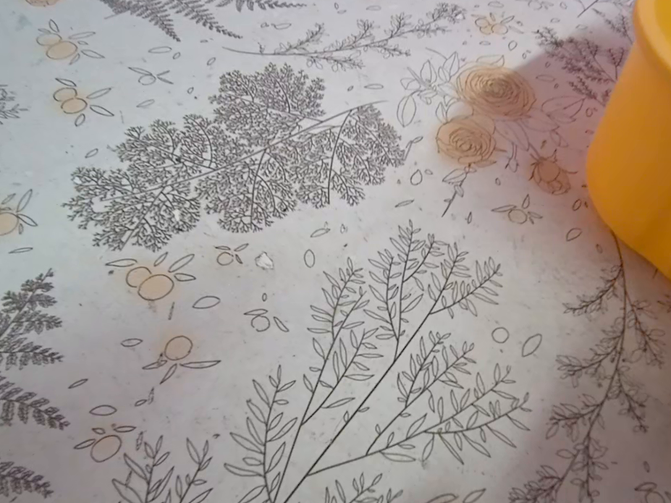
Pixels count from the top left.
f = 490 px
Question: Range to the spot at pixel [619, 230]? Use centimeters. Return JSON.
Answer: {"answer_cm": 18.3}

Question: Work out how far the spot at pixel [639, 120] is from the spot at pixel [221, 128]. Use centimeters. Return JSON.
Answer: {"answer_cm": 16.0}

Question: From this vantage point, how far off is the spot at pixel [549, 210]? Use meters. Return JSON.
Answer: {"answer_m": 0.200}

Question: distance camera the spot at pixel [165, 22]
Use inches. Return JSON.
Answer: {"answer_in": 10.4}

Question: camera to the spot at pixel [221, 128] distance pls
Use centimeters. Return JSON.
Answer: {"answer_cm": 22.1}

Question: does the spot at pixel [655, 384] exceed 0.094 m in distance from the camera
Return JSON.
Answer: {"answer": true}

